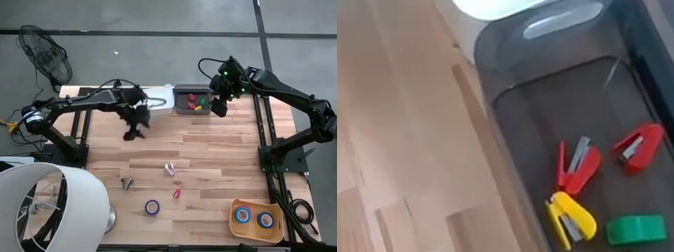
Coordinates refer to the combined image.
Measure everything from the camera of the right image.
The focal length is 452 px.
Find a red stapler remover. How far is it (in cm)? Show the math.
Pixel: (642, 146)
Opposite edges: (623, 161), (663, 131)
Apparent span = √((663 − 623)² + (161 − 131)²) = 50 px
Physical span ≈ 3.7 cm
Distance = focal length × physical span ÷ apparent span = 452 × 3.7 ÷ 50 = 33.4 cm
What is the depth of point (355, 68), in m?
0.352
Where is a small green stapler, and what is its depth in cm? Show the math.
Pixel: (635, 229)
Opposite edges: (606, 230), (666, 230)
Apparent span = 666 − 606 = 60 px
Physical span ≈ 4.0 cm
Distance = focal length × physical span ÷ apparent span = 452 × 4.0 ÷ 60 = 30.1 cm
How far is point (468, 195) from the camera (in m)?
0.332
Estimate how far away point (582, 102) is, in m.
0.349
